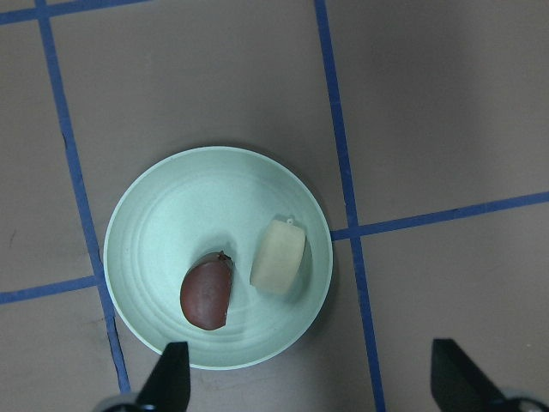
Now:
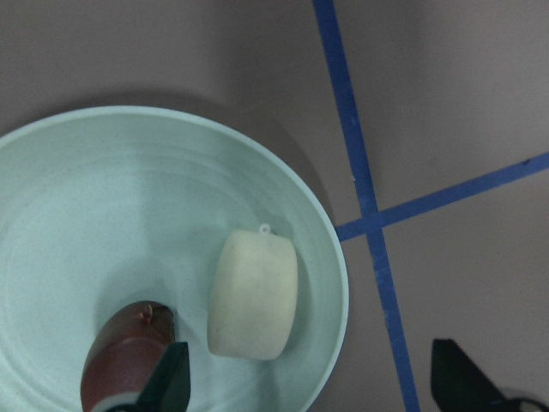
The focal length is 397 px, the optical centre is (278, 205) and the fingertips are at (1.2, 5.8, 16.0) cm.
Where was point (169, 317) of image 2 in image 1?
[231, 262]
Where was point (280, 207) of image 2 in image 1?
[300, 212]
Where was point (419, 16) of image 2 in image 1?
[391, 117]
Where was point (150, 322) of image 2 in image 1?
[222, 259]
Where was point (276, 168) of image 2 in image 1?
[301, 189]
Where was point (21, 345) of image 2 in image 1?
[149, 268]
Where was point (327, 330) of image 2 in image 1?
[318, 287]
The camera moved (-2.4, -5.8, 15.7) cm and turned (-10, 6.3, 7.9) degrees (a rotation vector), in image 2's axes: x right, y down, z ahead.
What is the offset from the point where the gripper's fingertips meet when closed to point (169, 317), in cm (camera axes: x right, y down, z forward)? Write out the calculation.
In image 1: (231, 262)
Lens distortion: small
Corrected for the turn = (231, 262) rotated by (10, -6.3, -7.9) degrees = (190, 202)
Disparity in y = 202 - 317 = -115 px
Pixels from centre = 202 - 205 = -3 px
Depth = (focal length · move down - pixels from centre · move ahead) / disparity = (397 · (-5.8) - (-3) · 15.7) / (-115) = (-2302.6 - (-47.1)) / (-115) = -2255.5 / (-115) = 19.6 cm
Right of the camera = (x - centre x) · depth / focal length = (169 - 278) · 19.6 / 397 = -5.4 cm
Down from the camera = (y - centre y) · depth / focal length = (317 - 205) · 19.6 / 397 = 5.5 cm
Offset = (right, down, depth) - fingertips = (-5.4, 5.5, 19.6) - (1.2, 5.8, 16.0) = (-6.6, -0.3, 3.6) cm
Would the fingertips close on that exact spot? no
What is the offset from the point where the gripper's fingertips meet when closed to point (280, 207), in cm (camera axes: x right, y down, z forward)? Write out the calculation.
In image 1: (300, 212)
Lens distortion: small
Corrected for the turn = (300, 212) rotated by (10, -6.3, -7.9) degrees = (252, 142)
Disparity in y = 142 - 207 = -65 px
Pixels from centre = 142 - 205 = -63 px
Depth = (focal length · move down - pixels from centre · move ahead) / disparity = (397 · (-5.8) - (-63) · 15.7) / (-65) = (-2302.6 - (-989.1)) / (-65) = -1313.5 / (-65) = 20.2 cm
Right of the camera = (x - centre x) · depth / focal length = (280 - 278) · 20.2 / 397 = 0.1 cm
Down from the camera = (y - centre y) · depth / focal length = (207 - 205) · 20.2 / 397 = 0.1 cm
Offset = (right, down, depth) - fingertips = (0.1, 0.1, 20.2) - (1.2, 5.8, 16.0) = (-1.1, -5.7, 4.2) cm
Would the fingertips close on that exact spot? no
